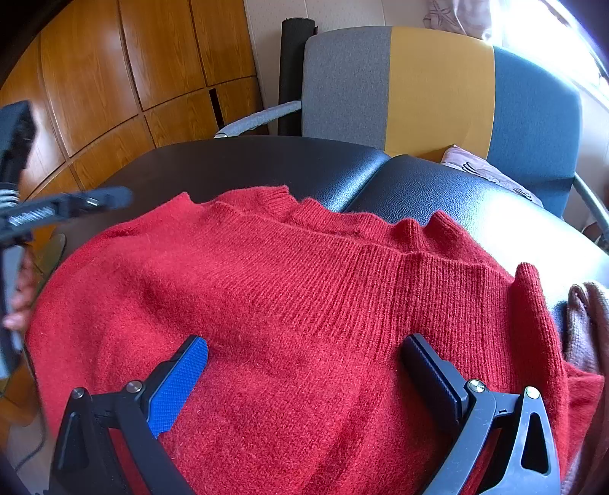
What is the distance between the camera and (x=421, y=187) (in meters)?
0.253

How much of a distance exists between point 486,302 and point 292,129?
104.6cm

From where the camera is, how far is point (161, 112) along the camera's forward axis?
0.761 m

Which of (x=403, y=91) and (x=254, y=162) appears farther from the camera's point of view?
(x=403, y=91)

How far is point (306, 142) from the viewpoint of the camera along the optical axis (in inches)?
14.98

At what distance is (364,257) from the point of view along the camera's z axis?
0.521 ft

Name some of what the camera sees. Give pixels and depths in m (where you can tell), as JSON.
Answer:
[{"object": "pinkish garment", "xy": [586, 328]}, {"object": "striped chair", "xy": [438, 88], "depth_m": 0.506}, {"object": "red sweater", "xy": [297, 312], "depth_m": 0.131}]

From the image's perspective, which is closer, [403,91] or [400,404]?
[400,404]

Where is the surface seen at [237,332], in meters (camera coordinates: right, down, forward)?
(-0.037, 0.036, 0.123)

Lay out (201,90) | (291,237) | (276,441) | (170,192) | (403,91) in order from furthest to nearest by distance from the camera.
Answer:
(201,90) → (403,91) → (170,192) → (291,237) → (276,441)

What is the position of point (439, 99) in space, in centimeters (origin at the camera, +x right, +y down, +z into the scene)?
(43.8, -54.5, 53.2)

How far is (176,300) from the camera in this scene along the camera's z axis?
136 mm

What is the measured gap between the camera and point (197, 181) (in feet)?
1.130

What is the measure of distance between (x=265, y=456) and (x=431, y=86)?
907 millimetres

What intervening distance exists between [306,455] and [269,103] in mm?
1487

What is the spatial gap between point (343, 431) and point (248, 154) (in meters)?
0.419

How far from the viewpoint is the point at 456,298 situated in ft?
0.400

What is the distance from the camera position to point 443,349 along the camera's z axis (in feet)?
0.353
